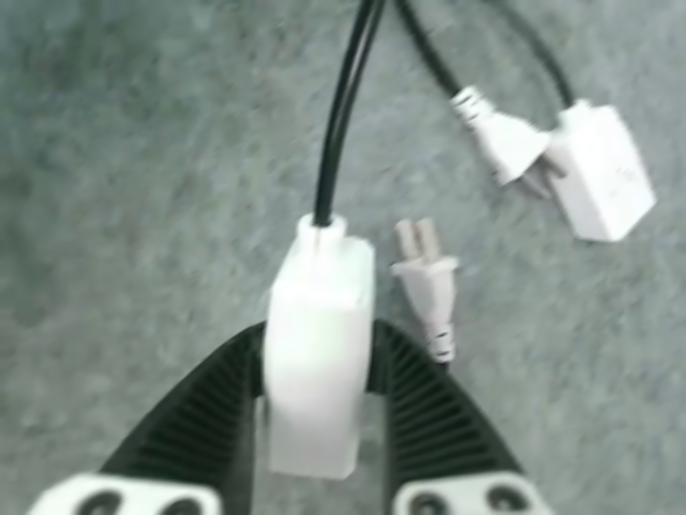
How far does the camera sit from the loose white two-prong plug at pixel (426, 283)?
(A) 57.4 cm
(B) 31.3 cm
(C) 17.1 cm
(C) 17.1 cm
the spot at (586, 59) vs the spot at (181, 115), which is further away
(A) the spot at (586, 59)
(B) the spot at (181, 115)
(A) the spot at (586, 59)
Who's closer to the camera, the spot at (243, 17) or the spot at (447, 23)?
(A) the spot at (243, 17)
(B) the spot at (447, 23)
(A) the spot at (243, 17)
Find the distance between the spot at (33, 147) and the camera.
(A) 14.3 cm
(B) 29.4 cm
(A) 14.3 cm
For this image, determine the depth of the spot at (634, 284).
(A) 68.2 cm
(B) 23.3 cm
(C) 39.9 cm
(B) 23.3 cm
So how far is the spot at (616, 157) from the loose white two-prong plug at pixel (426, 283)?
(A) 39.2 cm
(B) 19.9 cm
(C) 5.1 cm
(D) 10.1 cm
(D) 10.1 cm
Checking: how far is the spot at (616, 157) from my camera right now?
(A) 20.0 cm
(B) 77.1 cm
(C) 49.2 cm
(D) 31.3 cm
(A) 20.0 cm
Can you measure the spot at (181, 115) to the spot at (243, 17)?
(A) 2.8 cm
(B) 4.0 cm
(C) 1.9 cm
(B) 4.0 cm
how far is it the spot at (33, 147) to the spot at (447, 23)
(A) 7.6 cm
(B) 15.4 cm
(B) 15.4 cm
